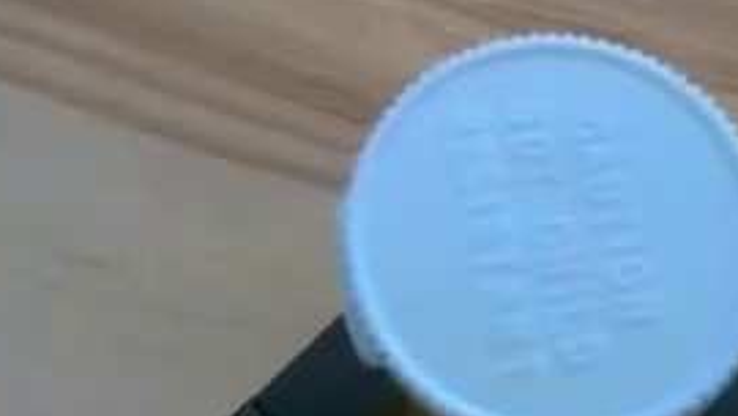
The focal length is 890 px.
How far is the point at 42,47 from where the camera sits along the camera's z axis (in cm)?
13.3

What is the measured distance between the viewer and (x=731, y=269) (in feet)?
0.206

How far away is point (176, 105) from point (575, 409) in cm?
8.4

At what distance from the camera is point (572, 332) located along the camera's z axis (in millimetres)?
62

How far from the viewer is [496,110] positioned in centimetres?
6.7

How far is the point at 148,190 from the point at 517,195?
7.3 centimetres

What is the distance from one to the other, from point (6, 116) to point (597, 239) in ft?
0.320

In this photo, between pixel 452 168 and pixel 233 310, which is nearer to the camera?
pixel 452 168

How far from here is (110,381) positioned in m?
0.119

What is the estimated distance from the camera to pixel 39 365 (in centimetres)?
12.0

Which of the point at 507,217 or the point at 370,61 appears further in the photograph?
the point at 370,61

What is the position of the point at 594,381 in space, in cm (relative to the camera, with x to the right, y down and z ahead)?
(1.6, 1.2, 6.1)

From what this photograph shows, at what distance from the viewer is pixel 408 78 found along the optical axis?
0.412 ft

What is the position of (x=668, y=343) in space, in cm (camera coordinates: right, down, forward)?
(2.1, 1.0, 6.2)

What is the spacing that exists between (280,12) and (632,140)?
0.253 feet

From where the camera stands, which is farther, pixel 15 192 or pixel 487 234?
pixel 15 192

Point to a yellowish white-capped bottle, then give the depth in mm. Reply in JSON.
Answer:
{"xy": [561, 247], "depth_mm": 64}

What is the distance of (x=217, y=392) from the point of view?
0.117 meters
